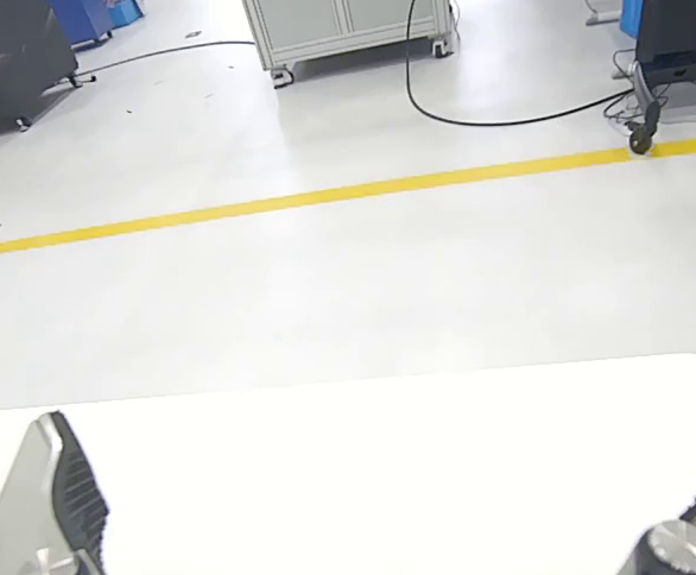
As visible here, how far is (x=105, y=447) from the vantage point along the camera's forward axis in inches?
18.71

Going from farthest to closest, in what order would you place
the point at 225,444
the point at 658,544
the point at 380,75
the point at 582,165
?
1. the point at 380,75
2. the point at 582,165
3. the point at 225,444
4. the point at 658,544

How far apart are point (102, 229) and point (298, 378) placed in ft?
4.226

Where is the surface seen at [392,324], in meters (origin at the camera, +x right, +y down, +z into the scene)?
(0.103, 0.097, 1.459)

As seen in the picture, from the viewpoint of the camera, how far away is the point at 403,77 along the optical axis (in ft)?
9.474

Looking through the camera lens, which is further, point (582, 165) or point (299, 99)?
point (299, 99)

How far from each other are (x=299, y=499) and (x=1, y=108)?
3410mm

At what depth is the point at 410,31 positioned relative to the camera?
2.732m

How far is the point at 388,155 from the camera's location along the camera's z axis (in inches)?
88.64

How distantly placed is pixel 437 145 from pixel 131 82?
242.8 centimetres

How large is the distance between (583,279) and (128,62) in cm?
373.5

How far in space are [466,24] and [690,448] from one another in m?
3.442

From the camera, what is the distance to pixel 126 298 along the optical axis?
1852 mm

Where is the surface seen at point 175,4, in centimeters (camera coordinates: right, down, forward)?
(-139.0, -223.7, 490.6)

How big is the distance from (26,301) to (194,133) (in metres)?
1.239

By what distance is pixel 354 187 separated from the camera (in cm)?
210.2

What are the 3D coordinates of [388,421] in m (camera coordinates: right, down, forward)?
(0.028, 0.102, 0.426)

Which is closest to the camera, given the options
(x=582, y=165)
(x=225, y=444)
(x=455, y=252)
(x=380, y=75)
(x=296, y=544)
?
(x=296, y=544)

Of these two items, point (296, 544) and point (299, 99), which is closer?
point (296, 544)

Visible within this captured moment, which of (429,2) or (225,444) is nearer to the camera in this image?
(225,444)

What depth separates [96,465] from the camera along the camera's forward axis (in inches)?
18.23

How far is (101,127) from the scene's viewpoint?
10.683 ft

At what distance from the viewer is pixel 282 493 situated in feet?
1.307
